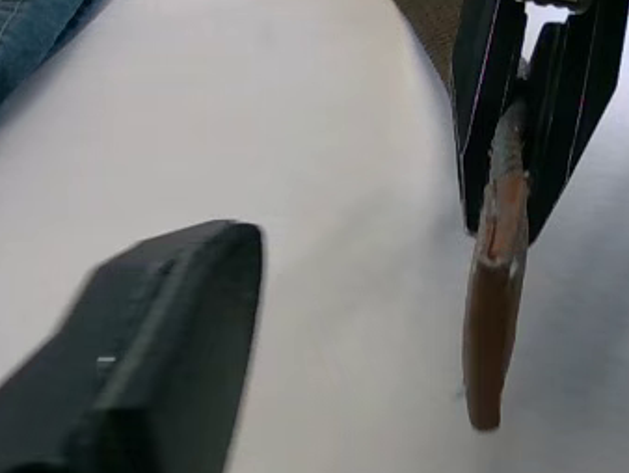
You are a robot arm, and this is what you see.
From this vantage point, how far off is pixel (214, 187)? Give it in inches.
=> 9.6in
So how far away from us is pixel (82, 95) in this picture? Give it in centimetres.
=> 27.6cm
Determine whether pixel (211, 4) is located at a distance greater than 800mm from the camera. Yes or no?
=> No
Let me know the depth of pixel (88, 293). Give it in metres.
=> 0.076m
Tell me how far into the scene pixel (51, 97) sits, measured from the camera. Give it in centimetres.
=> 27.3cm
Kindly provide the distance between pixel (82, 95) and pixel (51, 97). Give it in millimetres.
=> 10mm
